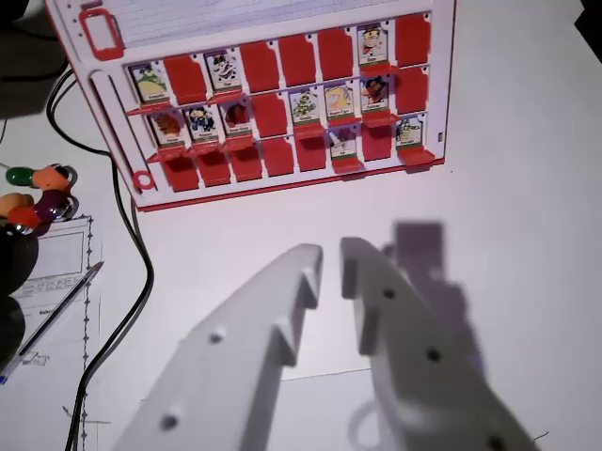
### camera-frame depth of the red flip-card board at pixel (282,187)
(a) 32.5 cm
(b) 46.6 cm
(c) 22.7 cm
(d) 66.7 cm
a

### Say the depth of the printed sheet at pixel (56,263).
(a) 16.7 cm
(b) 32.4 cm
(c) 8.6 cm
b

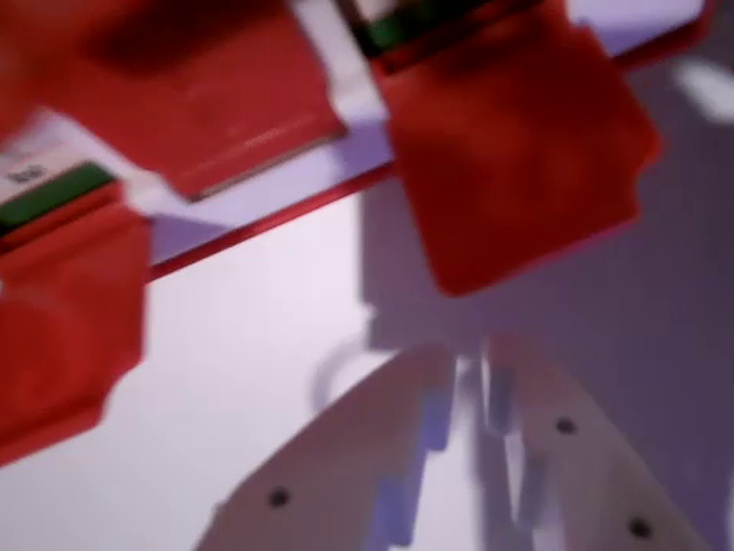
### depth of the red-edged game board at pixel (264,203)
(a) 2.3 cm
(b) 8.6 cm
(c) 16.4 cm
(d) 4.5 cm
b

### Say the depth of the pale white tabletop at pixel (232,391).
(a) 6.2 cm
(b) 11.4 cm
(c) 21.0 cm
b

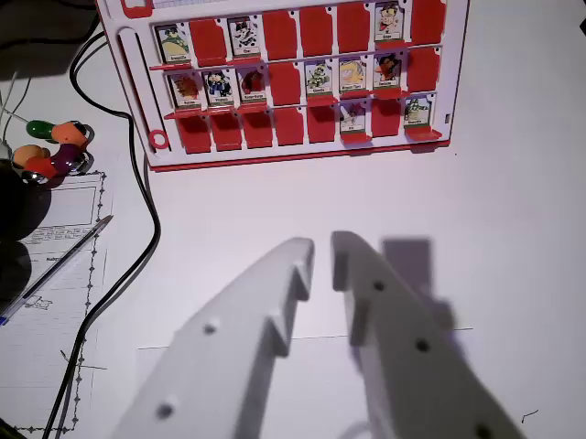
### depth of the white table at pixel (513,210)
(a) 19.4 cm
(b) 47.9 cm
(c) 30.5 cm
c

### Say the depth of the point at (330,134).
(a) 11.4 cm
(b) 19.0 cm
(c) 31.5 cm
c

